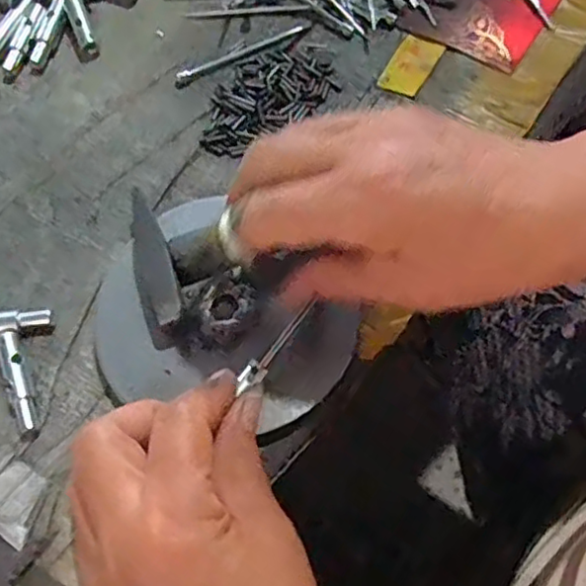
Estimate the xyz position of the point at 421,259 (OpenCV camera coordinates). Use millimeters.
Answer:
(48, -13, 242)

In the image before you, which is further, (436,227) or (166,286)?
(166,286)

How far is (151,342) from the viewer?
1.012 ft

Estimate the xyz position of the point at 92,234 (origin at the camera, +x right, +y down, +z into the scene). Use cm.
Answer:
(-10.8, -3.1, 34.7)

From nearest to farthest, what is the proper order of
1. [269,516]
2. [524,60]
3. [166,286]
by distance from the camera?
1. [269,516]
2. [166,286]
3. [524,60]

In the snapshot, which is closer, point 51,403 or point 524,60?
point 51,403

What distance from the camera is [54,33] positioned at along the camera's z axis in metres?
0.40

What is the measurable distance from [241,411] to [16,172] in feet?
0.67

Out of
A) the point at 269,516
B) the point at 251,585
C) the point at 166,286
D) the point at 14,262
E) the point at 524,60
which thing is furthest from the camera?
the point at 524,60

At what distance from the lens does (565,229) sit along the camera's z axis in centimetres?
23.6

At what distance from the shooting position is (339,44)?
1.292ft

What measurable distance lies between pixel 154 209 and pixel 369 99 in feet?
0.46

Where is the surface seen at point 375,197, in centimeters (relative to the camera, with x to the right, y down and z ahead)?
(2.9, -3.3, 22.5)

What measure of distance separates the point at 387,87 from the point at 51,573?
305mm

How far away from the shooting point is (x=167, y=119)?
1.233ft

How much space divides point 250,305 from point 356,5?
215mm

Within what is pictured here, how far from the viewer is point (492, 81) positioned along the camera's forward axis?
373 millimetres

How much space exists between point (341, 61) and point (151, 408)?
23.8cm

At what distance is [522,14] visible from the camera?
1.279ft

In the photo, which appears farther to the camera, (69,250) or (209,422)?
(69,250)

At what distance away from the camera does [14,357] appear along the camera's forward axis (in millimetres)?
309

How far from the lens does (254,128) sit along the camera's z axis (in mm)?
365

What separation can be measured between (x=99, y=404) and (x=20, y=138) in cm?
17.3
